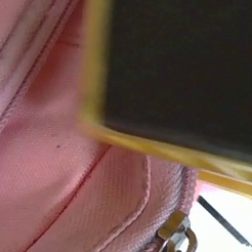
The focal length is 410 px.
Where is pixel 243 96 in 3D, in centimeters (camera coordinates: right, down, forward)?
(1.3, -0.3, 4.3)

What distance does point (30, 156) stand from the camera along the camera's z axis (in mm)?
91

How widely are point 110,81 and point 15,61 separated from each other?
0.131ft

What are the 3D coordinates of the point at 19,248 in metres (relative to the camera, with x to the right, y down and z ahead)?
(-0.021, 0.024, 0.083)

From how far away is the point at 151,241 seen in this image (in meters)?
0.080

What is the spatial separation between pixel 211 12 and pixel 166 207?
4.2 cm

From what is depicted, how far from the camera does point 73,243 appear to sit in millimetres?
78

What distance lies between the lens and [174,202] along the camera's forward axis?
0.079m

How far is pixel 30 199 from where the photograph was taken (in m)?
0.087

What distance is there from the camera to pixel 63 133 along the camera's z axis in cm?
8.9

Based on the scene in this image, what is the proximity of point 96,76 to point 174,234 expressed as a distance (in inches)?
1.53

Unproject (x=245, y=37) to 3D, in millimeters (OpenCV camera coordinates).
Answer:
(13, -10, 45)

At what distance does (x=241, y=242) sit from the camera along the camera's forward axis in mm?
222

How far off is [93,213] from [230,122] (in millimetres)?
45

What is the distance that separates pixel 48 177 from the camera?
8.7cm

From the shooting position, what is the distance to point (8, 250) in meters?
0.083

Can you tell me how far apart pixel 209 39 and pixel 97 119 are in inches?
0.73

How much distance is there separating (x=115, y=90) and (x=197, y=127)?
1.4 centimetres
